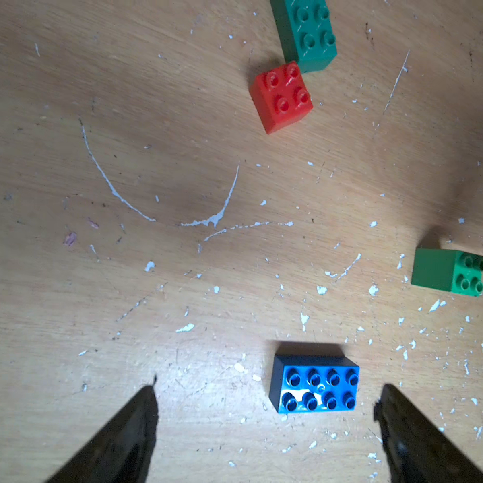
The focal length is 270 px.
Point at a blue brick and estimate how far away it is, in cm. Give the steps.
Position in the image: (313, 381)
Opposite edges: (271, 384), (357, 384)
Span in pixels = 357 − 271 = 86 px
Physical span ≈ 6.7 cm
Depth = focal length × physical span ÷ span in pixels = 270 × 6.7 ÷ 86 = 21.0 cm
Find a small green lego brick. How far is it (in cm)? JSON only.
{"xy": [447, 270], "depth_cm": 21.6}
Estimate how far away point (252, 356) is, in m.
0.20
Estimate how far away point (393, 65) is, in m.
0.23
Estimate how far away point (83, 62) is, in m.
0.16
